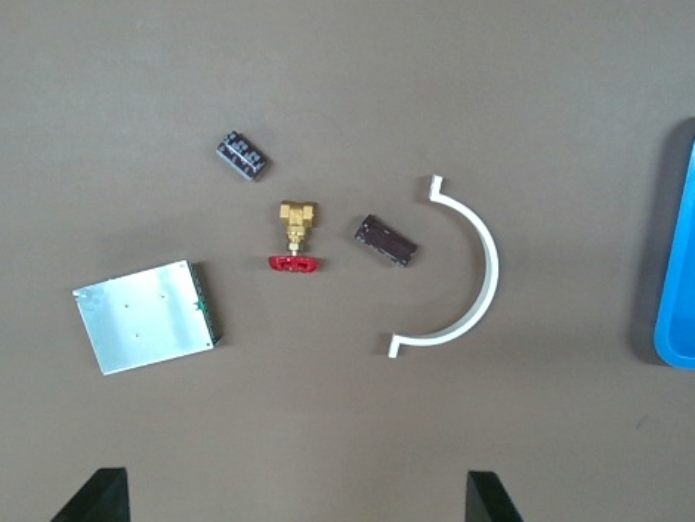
- the point at (473,203) depth value: 614 mm
- the point at (462,48) ↔ the point at (473,203) distance: 157 mm
- camera-to-point at (212,481) distance: 668 mm
- range to the point at (102,80): 602 mm
- viewer distance to the point at (462,48): 591 mm
